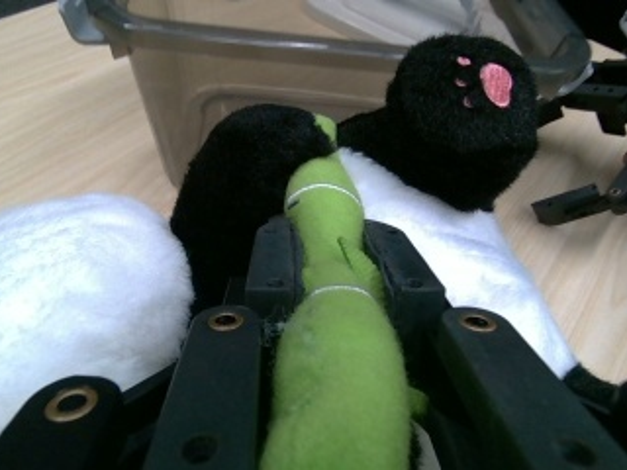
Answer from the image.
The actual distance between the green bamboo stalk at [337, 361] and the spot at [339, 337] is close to 0.5 centimeters.
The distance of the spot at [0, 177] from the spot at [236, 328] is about 28.7 centimeters.
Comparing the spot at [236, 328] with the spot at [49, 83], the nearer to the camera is the spot at [236, 328].
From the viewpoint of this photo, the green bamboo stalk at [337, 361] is 6.3 centimeters away.
